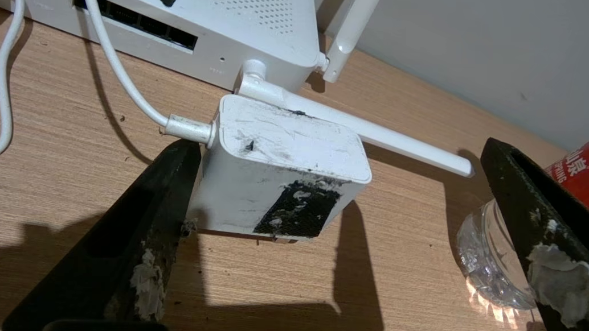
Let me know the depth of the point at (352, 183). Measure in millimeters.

About 116mm.

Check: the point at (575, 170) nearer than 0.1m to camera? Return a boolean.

False

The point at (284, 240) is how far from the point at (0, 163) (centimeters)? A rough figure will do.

Straight line: 12cm.

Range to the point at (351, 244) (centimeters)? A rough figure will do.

It's about 19cm away.

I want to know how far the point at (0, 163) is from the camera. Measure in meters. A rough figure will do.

Close to 0.14m.

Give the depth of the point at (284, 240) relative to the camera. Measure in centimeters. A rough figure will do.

Roughly 18cm from the viewpoint.

